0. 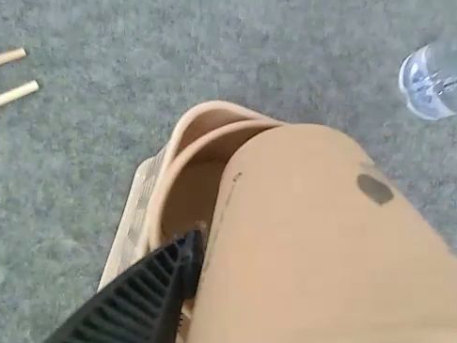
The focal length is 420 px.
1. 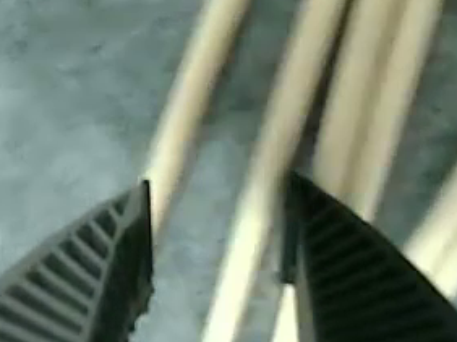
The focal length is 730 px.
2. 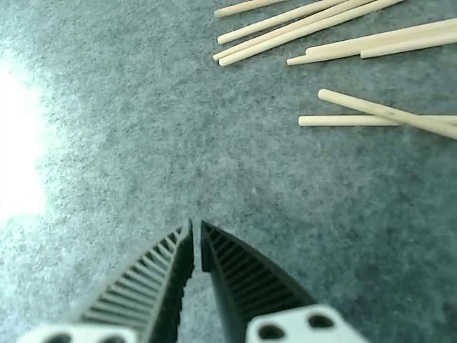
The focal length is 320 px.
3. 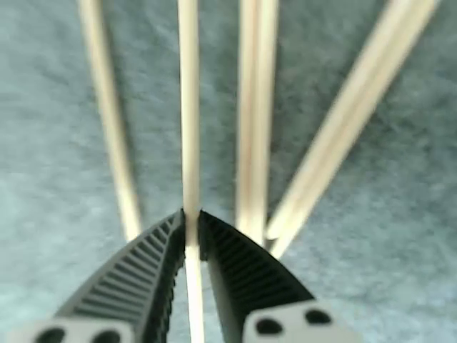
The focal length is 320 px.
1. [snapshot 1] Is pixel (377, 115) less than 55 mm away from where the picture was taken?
no
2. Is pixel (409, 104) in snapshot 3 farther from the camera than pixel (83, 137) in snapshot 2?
no
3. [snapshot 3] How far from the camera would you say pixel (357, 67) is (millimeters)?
109
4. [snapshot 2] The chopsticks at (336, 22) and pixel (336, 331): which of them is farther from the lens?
chopsticks at (336, 22)
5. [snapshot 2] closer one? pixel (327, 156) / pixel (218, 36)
pixel (327, 156)
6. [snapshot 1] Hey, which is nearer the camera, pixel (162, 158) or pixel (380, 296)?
pixel (380, 296)
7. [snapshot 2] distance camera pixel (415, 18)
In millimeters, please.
186
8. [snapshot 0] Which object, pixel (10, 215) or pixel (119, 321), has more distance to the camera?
pixel (10, 215)
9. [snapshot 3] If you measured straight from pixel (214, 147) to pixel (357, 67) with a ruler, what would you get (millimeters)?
60
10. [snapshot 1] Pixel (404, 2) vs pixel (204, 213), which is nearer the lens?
pixel (404, 2)
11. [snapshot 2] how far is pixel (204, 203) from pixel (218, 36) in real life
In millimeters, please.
125
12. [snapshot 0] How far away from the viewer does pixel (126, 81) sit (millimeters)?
300
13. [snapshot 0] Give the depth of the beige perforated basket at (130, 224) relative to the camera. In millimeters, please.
288
